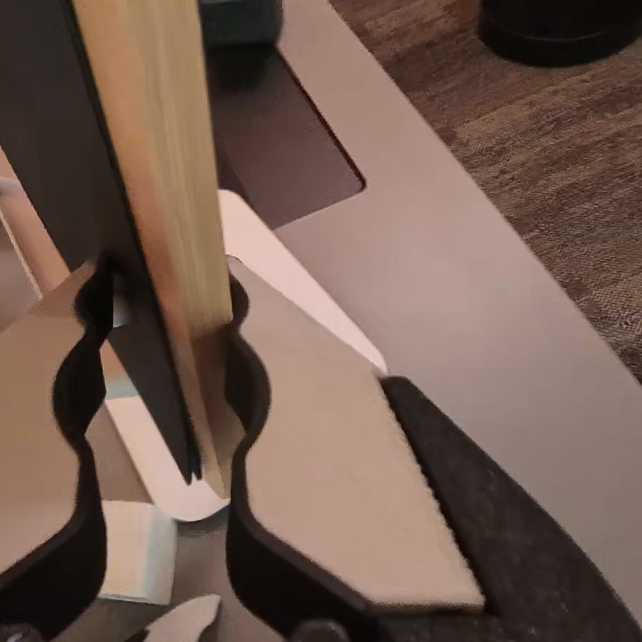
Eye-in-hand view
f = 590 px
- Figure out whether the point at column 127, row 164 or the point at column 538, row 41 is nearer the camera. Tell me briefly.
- The point at column 127, row 164 is nearer the lens.
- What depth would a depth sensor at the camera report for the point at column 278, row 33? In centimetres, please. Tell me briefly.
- Roughly 55.9 centimeters from the viewpoint.
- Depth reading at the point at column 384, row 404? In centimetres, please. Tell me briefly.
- I'd estimate 9.6 centimeters.
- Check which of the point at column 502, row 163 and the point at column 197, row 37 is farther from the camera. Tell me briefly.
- The point at column 502, row 163 sits farther back.
